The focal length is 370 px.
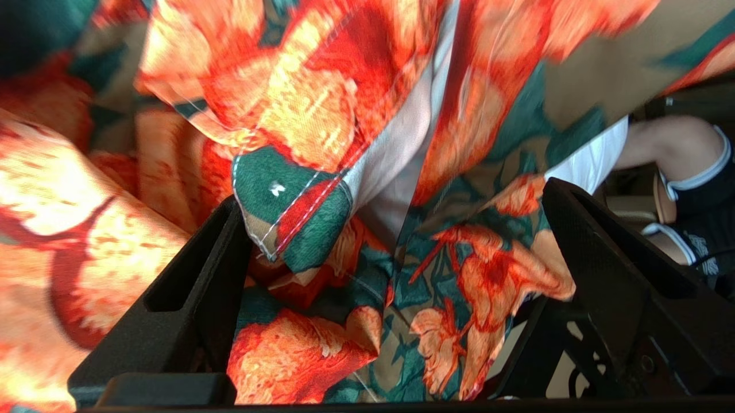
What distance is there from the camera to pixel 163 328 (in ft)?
0.241

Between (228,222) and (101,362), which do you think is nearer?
(101,362)

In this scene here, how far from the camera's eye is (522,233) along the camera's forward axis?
10.70 inches

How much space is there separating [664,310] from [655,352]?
0.41 inches

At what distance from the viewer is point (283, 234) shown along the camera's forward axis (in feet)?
0.341

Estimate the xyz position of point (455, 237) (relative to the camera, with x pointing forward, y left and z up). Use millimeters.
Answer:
(243, -57, -17)

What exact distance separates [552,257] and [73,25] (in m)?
0.307

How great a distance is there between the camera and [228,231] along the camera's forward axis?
0.101 m

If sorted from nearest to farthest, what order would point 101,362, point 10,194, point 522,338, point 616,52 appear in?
point 101,362 → point 10,194 → point 616,52 → point 522,338

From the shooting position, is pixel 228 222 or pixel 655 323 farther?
pixel 228 222

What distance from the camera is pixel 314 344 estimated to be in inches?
5.24

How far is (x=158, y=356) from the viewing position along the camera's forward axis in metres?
0.068

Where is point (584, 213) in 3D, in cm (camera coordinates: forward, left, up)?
(10.2, -6.0, 0.0)

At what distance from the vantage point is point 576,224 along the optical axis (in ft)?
0.341

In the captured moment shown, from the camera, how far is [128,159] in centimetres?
13.6

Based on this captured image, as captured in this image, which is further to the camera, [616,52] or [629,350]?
[616,52]

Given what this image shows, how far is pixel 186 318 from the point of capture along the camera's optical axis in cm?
7.6

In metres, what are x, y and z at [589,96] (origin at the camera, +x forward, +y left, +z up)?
(0.140, -0.085, 0.045)

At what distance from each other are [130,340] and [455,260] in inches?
8.23

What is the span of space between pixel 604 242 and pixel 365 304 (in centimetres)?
10.2

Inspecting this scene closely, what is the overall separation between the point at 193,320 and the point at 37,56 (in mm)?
110

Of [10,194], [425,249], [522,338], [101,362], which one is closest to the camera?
[101,362]

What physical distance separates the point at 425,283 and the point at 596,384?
23.7 centimetres
